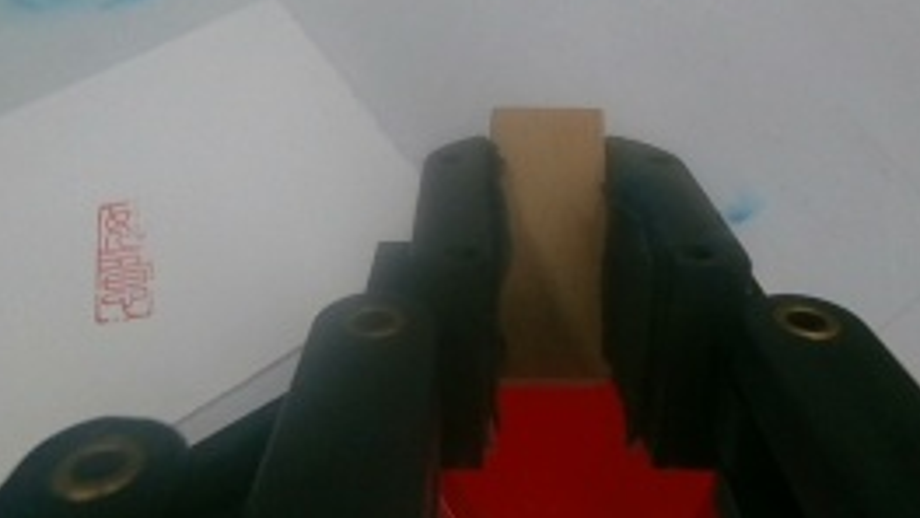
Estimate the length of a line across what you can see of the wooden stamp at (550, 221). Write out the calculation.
True size ~ 3.6 cm
Edges: (546, 111), (556, 384)
Apparent size = sqrt((556 - 546)**2 + (384 - 111)**2) = 273 px
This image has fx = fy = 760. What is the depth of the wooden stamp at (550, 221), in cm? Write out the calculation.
Depth = focal length * true size / apparent size = 760 * 3.6 / 273 = 10.0 cm
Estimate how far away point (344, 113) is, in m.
0.213
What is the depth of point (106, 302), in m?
0.180
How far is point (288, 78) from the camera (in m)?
0.216
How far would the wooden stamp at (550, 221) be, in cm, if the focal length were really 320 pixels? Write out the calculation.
Depth = focal length * true size / apparent size = 320 * 3.6 / 273 = 4.2 cm
